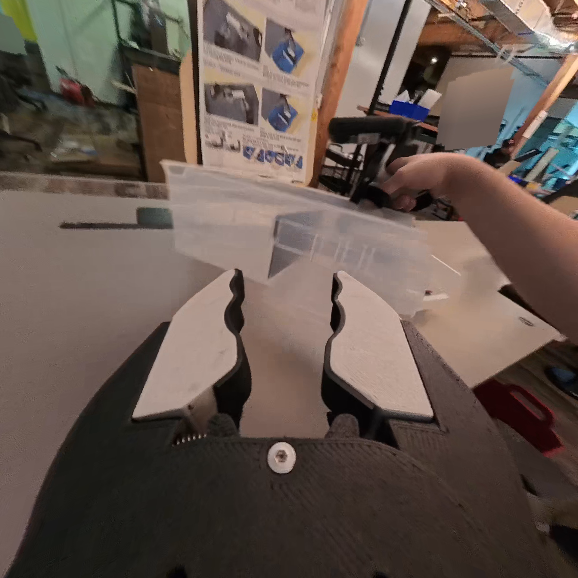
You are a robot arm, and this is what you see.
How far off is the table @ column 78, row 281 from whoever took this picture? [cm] 40.0 centimeters
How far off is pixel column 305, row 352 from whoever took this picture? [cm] 39.7 centimeters
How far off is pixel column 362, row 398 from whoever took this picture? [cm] 6.5 centimeters
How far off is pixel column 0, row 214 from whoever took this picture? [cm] 48.3 centimeters
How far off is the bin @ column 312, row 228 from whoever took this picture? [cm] 22.7 centimeters
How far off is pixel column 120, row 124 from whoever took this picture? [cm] 423.3 centimeters
